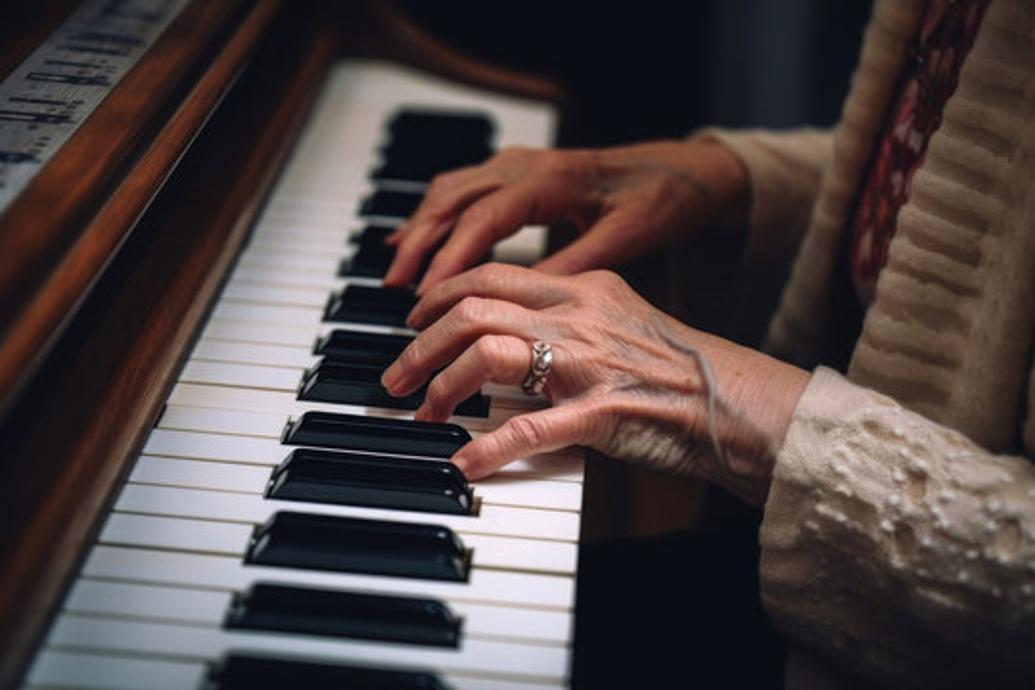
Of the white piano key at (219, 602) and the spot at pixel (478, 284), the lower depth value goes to the white piano key at (219, 602).
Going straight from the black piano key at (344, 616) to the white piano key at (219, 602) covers 3.6 centimetres.
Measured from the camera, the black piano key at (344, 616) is 44.9 centimetres away.
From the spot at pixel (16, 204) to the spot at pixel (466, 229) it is 17.8 centimetres.
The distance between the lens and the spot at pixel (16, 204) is 47.2 centimetres.
